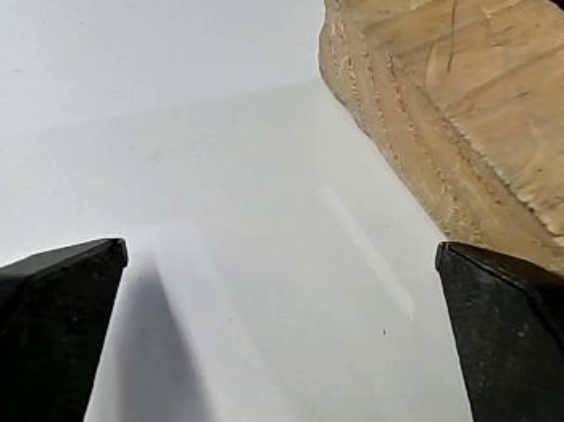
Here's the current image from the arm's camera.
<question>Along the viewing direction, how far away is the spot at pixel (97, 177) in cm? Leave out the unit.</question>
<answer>12.0</answer>
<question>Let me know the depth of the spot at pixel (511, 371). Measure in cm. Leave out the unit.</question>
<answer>6.8</answer>
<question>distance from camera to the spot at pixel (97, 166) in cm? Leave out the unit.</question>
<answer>12.2</answer>
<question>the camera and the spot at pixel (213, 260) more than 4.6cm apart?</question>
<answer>yes</answer>
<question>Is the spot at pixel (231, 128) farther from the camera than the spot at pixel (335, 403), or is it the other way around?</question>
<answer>spot at pixel (231, 128)</answer>
